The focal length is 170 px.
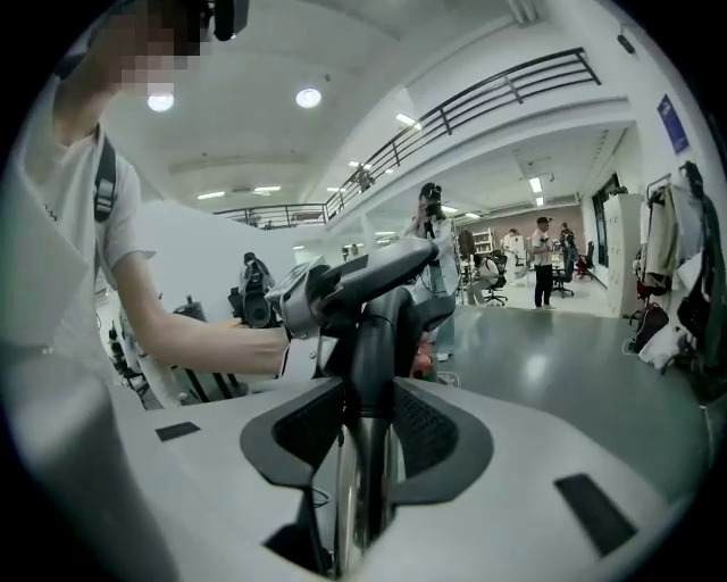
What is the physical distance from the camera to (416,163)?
2615mm

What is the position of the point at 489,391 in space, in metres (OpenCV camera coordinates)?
(0.883, 0.714, 1.002)

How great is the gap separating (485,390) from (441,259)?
1.08m

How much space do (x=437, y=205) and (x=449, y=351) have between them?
1.34 metres

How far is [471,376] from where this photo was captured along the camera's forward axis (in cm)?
120.8

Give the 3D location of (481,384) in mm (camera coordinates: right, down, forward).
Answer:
(870, 701, 1094)

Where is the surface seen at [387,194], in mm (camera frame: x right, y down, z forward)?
(440, -2174, 3467)

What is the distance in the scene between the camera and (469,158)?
1966 mm

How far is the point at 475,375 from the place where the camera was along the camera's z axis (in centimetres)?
120.7

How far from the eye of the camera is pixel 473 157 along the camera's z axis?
75.34 inches

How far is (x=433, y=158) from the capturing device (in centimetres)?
238.0

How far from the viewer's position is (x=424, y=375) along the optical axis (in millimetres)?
947

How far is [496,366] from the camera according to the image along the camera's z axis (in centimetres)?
121.8

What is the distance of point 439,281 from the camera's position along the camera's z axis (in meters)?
1.42
